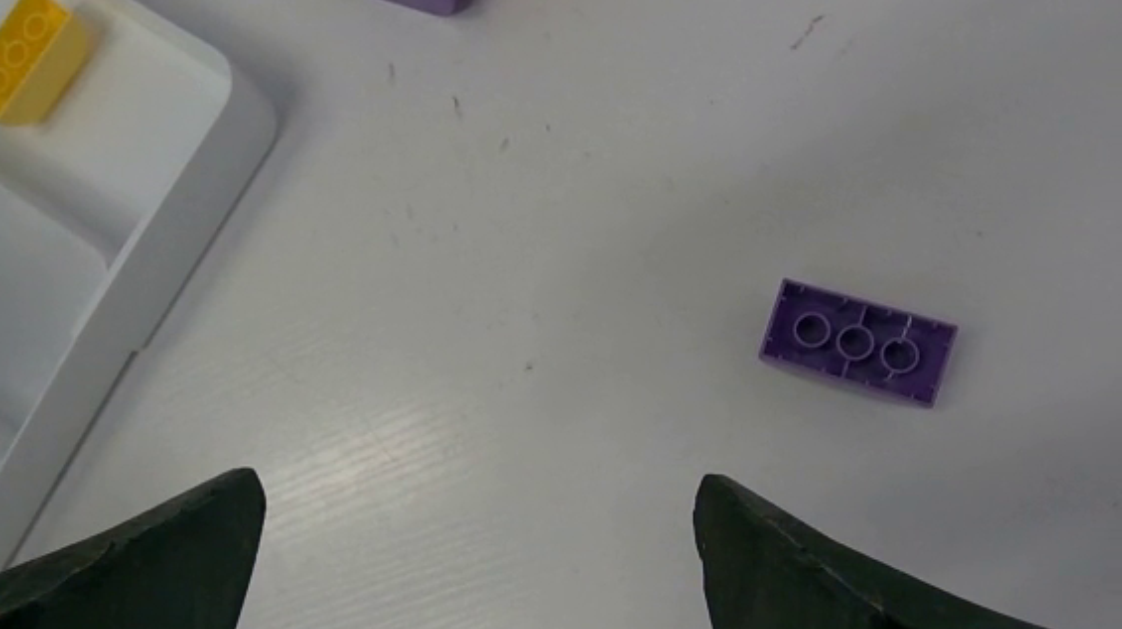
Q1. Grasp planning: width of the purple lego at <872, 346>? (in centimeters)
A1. Somewhere near 3.0 centimeters.

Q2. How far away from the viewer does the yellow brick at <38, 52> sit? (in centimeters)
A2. Roughly 36.7 centimeters.

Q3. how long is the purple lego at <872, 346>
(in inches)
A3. around 2.5 inches

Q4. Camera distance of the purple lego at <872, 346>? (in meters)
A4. I'd estimate 0.287 meters.

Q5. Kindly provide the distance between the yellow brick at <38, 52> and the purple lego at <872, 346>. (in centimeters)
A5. That's roughly 39.4 centimeters.

